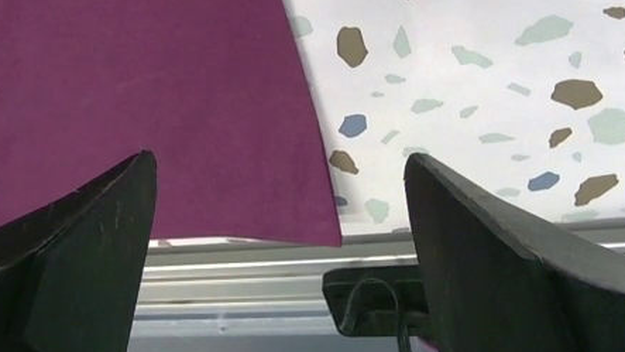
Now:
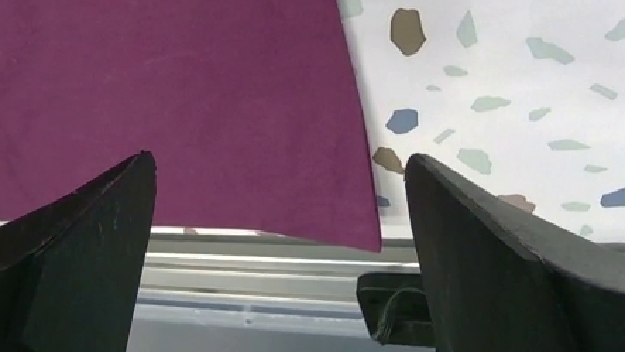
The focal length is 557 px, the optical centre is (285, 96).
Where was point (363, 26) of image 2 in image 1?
[313, 43]
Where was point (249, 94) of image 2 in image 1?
[215, 109]
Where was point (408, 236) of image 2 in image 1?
[365, 232]
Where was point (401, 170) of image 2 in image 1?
[355, 170]
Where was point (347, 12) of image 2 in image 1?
[299, 31]
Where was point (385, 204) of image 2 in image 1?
[343, 203]
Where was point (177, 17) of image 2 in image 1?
[148, 43]
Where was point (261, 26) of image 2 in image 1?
[224, 47]
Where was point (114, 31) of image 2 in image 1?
[91, 59]
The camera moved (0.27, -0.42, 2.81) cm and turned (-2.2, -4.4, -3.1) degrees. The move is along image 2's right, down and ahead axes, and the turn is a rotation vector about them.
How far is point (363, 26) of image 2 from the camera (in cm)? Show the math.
Same point in image 1: (313, 43)
Lens distortion: small
Without the rotation = (313, 43) rotated by (2.2, 4.4, 3.1) degrees = (360, 24)
Disparity in x = 360 - 363 = -3 px, too small to triangulate
Estimated depth: about 20.0 cm
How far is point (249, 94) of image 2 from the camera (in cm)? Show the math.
Same point in image 1: (215, 109)
Lens distortion: small
Without the rotation = (215, 109) rotated by (2.2, 4.4, 3.1) degrees = (258, 85)
Disparity in x = 258 - 249 = 9 px, too small to triangulate
Estimated depth: about 23.2 cm
